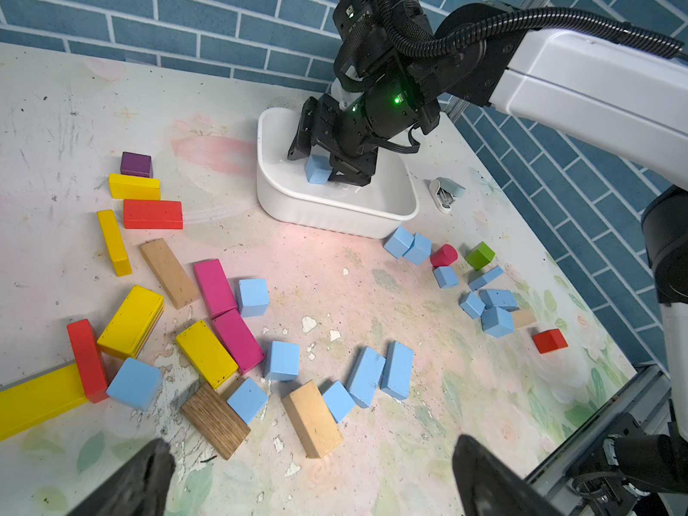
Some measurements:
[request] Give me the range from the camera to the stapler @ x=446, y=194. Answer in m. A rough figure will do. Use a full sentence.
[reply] The z-distance from the camera to the stapler @ x=446, y=194 is 0.60 metres.
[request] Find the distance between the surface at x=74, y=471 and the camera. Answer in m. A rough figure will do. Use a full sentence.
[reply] In this image, the depth of the surface at x=74, y=471 is roughly 0.19 metres.
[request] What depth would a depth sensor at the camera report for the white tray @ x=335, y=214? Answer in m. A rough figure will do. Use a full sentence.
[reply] The camera is separated from the white tray @ x=335, y=214 by 0.39 metres.
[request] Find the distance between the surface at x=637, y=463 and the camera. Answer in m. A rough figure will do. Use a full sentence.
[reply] The distance from the camera to the surface at x=637, y=463 is 0.41 metres.
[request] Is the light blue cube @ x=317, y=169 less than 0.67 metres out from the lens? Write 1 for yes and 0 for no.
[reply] 1
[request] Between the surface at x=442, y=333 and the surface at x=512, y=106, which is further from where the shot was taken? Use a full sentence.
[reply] In terms of distance to the camera, between the surface at x=512, y=106 and the surface at x=442, y=333 the larger belongs to the surface at x=442, y=333.
